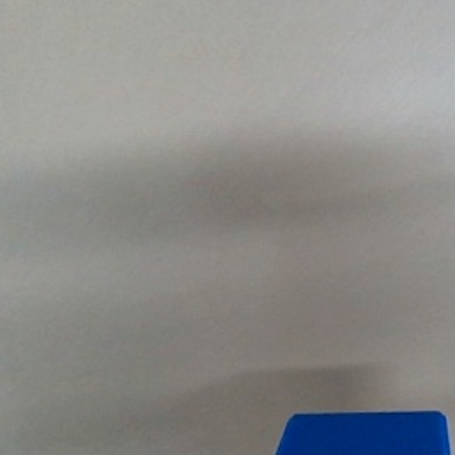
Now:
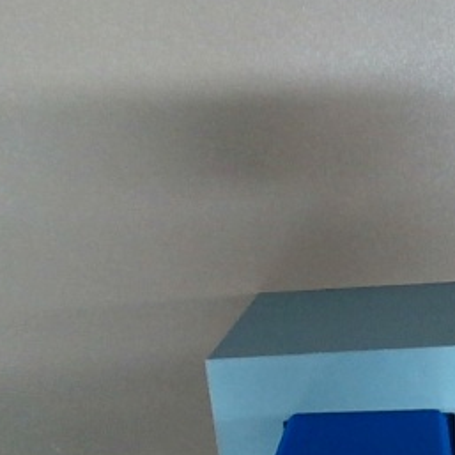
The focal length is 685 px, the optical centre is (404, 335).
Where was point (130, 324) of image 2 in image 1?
[428, 205]
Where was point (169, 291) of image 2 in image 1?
out of view
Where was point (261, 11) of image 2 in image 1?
out of view
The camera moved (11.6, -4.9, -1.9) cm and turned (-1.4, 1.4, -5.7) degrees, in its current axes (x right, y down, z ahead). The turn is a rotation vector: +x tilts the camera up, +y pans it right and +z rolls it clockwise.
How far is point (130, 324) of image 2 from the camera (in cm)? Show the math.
Match in image 1: (428, 205)
Lens distortion: small
With the camera's turn undone = (428, 205) rotated by (1.4, -1.4, 5.7) degrees = (425, 190)
Disparity in x = 425 - 130 = 295 px
Pixels from centre = 425 - 404 = 21 px
Depth = (focal length * move right - pixels from centre * move ahead) / disparity = (685 * 11.6 - 21 * (-1.9)) / 295 = (7946 - (-39.9)) / 295 = 7985.9 / 295 = 27.1 cm
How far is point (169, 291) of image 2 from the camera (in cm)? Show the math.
Match in image 1: out of view, so can't triangulate
Estimated depth ≈ 26.6 cm
